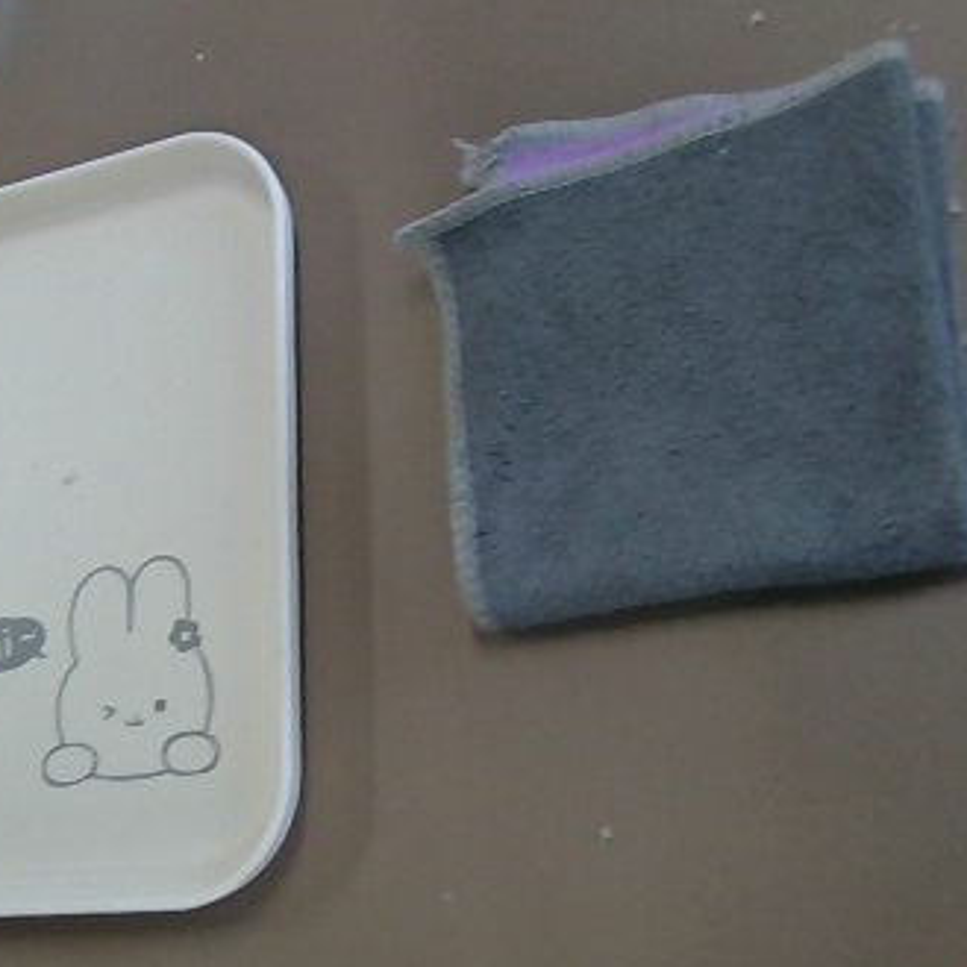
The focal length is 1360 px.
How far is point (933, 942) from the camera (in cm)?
29.7
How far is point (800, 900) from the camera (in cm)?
30.9
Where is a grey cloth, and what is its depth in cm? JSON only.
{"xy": [698, 289], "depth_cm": 33.4}
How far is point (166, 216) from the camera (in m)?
0.412
